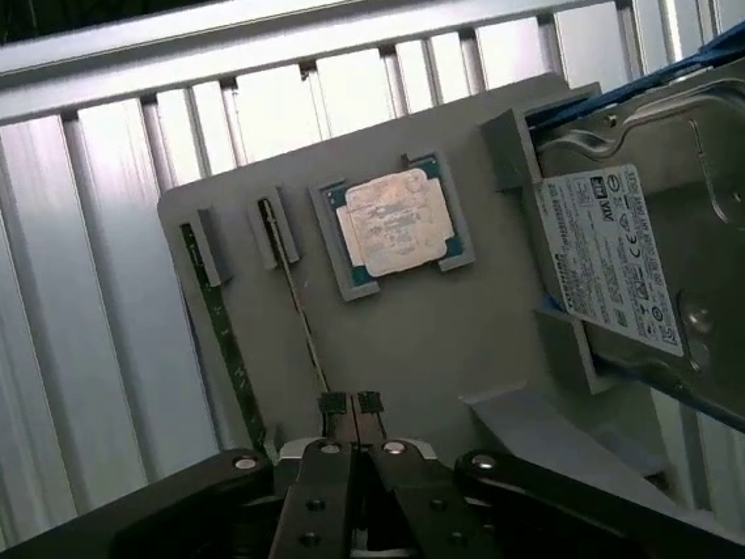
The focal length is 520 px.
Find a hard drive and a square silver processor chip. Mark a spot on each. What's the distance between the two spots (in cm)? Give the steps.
Hard drive: at (635, 186), depth ≈ 15.5 cm
Square silver processor chip: at (394, 219), depth ≈ 23.5 cm
Difference across the image ≈ 6.3 cm
Depth difference = 23.5 − 15.5 = 8.0 cm
Total distance = √(difference across the image² + depth difference²) = √(6.3² + 8.0²) = 10.2 cm
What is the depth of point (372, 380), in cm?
25.2
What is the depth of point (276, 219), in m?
0.225
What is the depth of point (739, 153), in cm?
11.6
